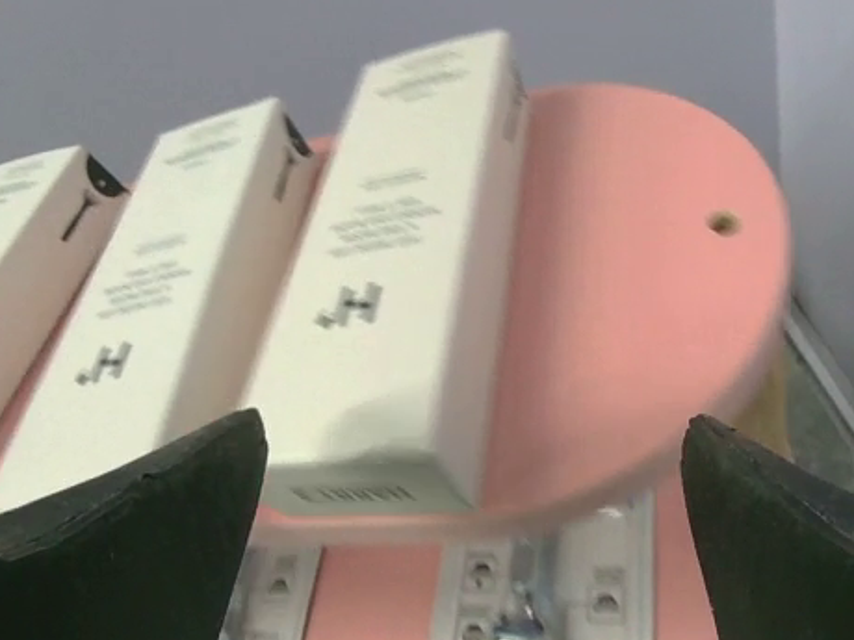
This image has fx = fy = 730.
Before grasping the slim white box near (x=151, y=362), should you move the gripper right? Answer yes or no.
No.
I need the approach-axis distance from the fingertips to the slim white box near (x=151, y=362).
Roughly 2 inches.
